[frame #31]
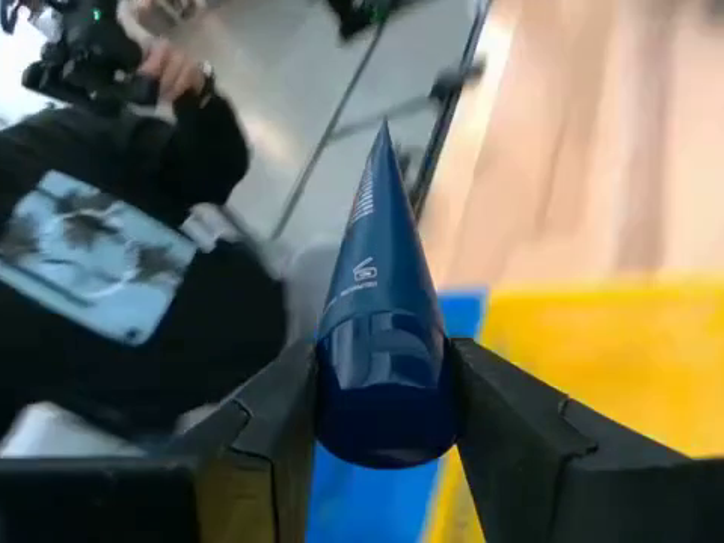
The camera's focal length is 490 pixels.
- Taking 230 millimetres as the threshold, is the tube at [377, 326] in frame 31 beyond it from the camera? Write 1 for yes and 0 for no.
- 0
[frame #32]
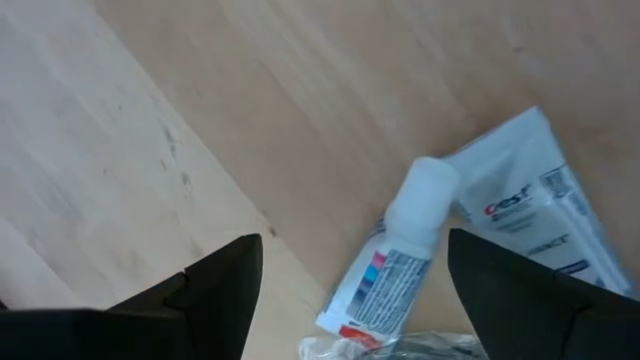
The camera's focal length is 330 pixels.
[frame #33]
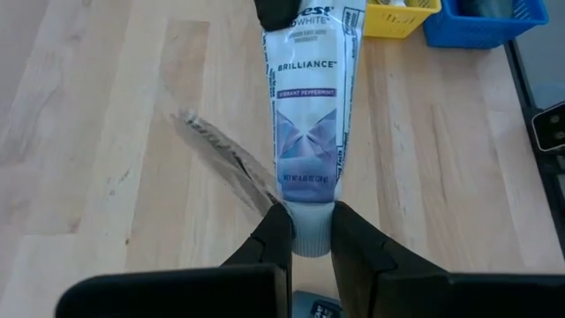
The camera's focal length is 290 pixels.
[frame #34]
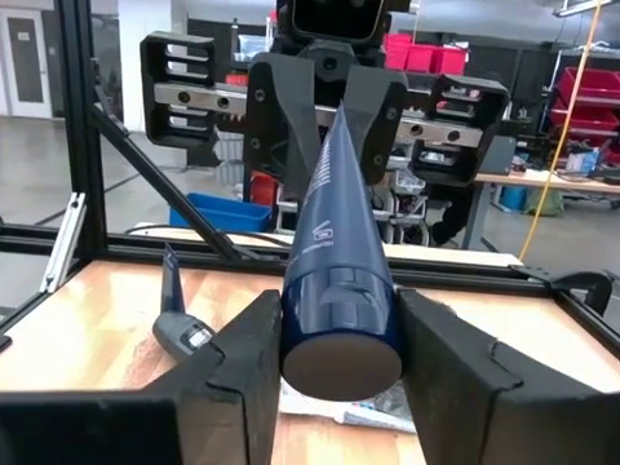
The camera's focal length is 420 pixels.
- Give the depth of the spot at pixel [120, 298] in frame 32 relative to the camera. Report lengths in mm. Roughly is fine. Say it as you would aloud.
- Two hundred seventeen millimetres.
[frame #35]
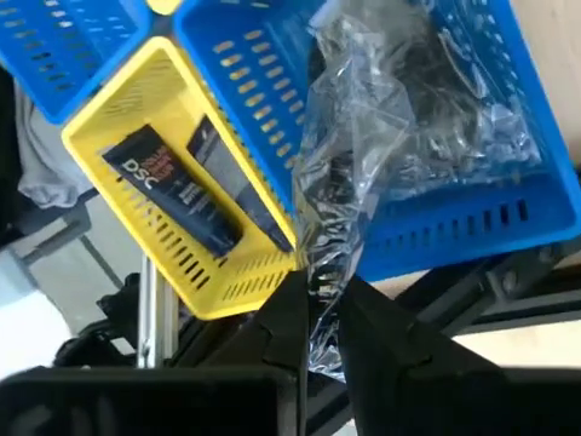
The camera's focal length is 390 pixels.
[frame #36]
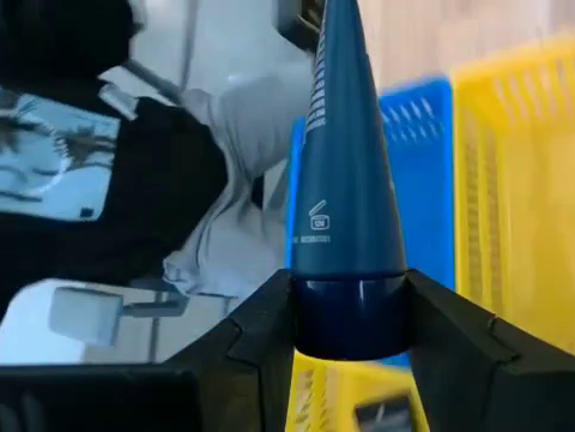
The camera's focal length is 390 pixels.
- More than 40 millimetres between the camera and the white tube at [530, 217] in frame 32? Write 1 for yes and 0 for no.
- 1
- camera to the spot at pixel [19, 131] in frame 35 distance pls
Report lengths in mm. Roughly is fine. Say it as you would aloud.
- Six hundred forty-four millimetres.
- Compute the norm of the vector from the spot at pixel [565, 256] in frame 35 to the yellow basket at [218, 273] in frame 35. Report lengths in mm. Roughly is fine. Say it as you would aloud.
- Two hundred nine millimetres.
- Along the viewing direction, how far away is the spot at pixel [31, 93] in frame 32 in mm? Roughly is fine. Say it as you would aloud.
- One hundred sixty-six millimetres.
